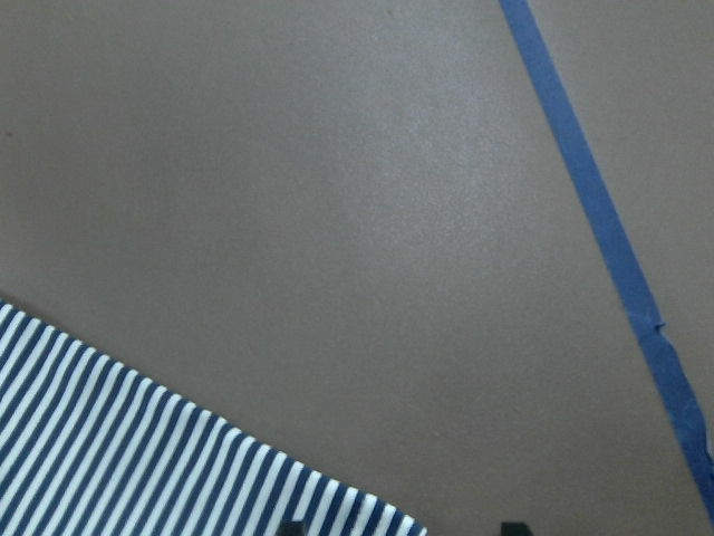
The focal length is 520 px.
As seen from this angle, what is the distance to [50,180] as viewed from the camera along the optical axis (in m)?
0.214

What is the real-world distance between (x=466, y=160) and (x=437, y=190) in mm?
16

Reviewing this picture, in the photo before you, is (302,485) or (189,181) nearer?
(302,485)

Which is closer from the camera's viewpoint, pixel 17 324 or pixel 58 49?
pixel 17 324

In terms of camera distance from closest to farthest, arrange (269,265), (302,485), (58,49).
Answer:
1. (302,485)
2. (269,265)
3. (58,49)

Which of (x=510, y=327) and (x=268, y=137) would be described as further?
(x=268, y=137)

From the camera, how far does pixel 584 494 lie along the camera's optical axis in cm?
15.9

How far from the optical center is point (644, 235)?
178mm

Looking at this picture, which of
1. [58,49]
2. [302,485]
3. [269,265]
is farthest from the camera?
[58,49]

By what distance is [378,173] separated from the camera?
19.6 centimetres

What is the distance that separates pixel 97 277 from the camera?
0.200m

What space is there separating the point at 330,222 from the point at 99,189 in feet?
0.320

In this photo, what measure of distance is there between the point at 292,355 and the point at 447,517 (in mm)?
73

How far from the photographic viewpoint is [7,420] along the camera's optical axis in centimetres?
18.6

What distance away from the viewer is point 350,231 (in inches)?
7.54

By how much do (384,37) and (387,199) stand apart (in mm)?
71

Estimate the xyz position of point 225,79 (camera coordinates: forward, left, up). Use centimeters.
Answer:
(21.6, 5.5, 7.8)

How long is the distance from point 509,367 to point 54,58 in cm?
23.3

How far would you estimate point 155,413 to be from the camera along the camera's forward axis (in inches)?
7.16

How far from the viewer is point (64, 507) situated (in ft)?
0.580

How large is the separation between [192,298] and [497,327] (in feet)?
0.364

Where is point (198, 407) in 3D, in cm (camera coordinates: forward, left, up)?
(18.1, 5.6, -4.9)

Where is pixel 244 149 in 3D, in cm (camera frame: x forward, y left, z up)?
(20.6, 4.5, 4.7)
